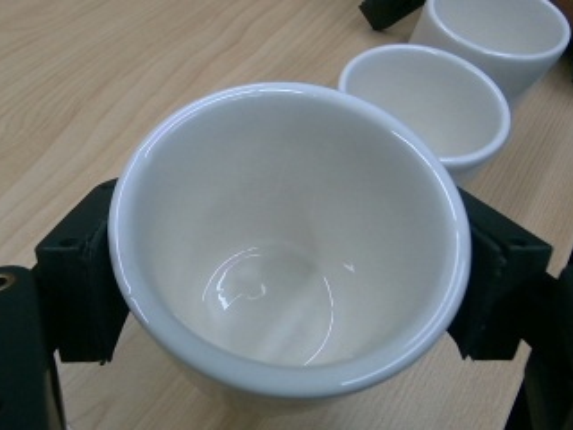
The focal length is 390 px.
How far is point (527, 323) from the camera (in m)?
0.077
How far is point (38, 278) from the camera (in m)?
0.076
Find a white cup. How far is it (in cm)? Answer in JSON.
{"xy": [289, 237], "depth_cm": 12.4}
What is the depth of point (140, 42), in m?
0.263
